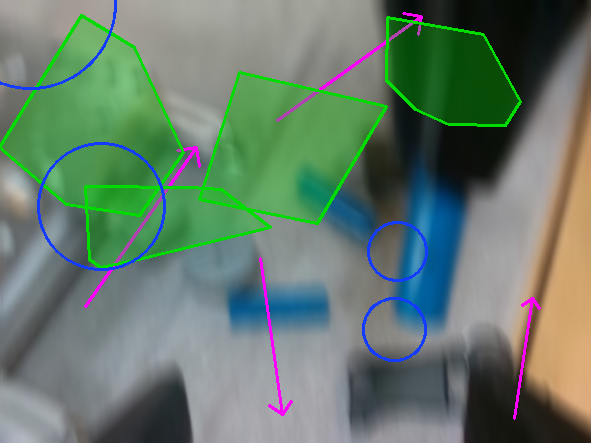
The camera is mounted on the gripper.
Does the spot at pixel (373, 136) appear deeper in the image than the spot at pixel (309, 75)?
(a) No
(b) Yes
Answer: a
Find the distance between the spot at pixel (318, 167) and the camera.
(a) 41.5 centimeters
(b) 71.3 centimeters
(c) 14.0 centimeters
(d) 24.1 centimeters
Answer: a
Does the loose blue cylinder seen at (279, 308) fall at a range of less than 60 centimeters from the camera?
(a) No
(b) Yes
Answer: b
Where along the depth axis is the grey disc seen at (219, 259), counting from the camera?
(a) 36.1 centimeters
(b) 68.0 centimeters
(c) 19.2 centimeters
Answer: a
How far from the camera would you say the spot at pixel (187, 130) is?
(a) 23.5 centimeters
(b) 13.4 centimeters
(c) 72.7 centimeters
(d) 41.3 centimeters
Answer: d
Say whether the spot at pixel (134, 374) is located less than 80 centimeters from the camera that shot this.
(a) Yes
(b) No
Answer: a
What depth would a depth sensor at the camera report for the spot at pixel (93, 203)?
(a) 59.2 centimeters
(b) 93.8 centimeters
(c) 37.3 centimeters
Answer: c
